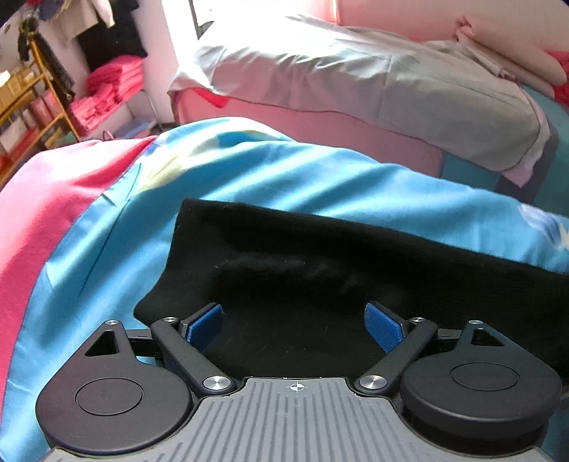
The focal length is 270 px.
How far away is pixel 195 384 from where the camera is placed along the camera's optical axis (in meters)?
0.061

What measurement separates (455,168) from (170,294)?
74.1 centimetres

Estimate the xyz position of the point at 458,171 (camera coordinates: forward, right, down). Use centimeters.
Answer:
(62.9, 46.5, -19.5)

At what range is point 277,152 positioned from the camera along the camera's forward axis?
0.313 metres

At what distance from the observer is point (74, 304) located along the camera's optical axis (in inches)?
8.08

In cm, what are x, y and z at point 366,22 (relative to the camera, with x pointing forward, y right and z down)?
(84.6, 32.4, -97.0)

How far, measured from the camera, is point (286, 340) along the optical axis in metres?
0.198

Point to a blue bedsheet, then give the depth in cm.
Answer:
(249, 171), 29.8 cm

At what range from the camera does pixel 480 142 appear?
0.534 meters

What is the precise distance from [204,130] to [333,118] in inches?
16.19

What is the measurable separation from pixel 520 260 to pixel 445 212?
0.355 feet

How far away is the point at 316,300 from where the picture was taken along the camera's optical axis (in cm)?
20.5

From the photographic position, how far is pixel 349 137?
0.669 meters

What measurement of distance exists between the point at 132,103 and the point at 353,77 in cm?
182.5

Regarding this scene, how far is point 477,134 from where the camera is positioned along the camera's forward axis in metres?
0.523

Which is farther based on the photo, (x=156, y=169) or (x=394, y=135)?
(x=394, y=135)

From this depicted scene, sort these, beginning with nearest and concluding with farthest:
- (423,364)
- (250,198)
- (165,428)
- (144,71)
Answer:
(165,428), (423,364), (250,198), (144,71)

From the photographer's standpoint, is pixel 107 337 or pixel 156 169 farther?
pixel 156 169
